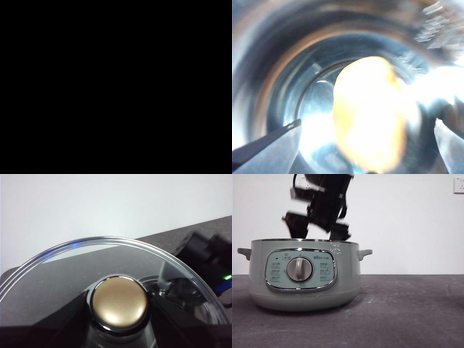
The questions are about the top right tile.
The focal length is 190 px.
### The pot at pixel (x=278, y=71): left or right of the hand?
left

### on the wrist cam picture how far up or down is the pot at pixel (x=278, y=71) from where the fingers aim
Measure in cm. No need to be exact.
2 centimeters up

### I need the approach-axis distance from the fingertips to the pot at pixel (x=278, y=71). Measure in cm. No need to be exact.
6 centimeters

